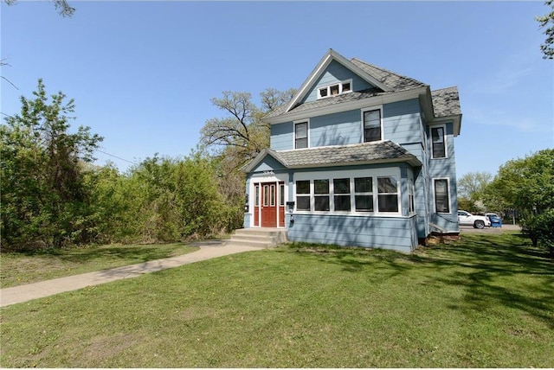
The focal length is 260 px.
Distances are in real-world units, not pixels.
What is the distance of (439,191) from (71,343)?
52.1ft

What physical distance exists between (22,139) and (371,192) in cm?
1358

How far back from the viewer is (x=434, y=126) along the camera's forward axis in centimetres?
1431

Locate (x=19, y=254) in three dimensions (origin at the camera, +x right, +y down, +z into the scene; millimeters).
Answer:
(-8723, 2360, 8703)

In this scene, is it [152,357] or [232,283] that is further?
[232,283]

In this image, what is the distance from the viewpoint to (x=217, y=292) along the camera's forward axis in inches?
201

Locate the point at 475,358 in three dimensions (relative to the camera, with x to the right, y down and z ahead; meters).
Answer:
(2.24, 1.96, 2.90)

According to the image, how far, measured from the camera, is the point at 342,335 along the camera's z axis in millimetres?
3377

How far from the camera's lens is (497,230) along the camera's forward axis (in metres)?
21.0

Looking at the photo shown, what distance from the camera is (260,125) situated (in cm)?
2828

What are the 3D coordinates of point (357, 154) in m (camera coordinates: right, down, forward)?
(3.48, -1.32, 11.05)

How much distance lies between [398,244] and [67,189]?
13.5 meters

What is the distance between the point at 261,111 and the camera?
94.5ft

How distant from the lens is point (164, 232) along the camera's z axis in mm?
13227

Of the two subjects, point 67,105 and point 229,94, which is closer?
point 67,105

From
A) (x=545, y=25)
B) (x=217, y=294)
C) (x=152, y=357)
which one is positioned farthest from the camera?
(x=545, y=25)

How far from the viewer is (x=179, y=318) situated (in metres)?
3.91

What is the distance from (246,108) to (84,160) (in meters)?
19.3

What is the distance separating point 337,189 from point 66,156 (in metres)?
11.5

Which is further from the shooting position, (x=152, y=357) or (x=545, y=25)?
(x=545, y=25)

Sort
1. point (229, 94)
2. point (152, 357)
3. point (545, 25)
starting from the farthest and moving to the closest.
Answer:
point (229, 94) > point (545, 25) > point (152, 357)

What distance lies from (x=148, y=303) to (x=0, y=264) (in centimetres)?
628

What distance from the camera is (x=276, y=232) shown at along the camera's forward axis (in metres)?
11.4
